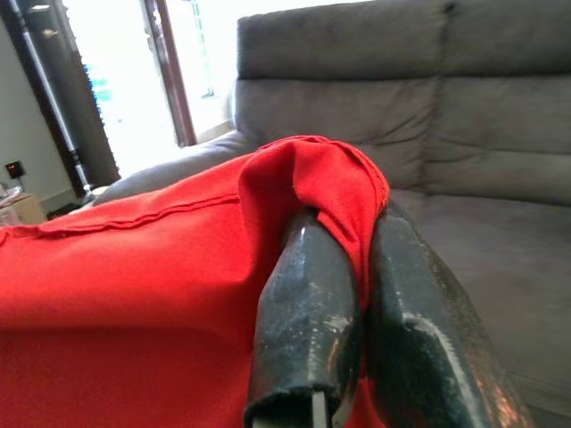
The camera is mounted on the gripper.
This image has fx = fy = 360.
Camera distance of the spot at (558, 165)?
83 centimetres

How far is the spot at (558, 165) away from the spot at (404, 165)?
34 centimetres

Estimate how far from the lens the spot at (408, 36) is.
91 centimetres

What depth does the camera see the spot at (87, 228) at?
11 centimetres

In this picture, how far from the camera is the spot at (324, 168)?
8 centimetres

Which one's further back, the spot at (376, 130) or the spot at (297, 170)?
the spot at (376, 130)

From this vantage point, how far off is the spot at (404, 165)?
98 centimetres

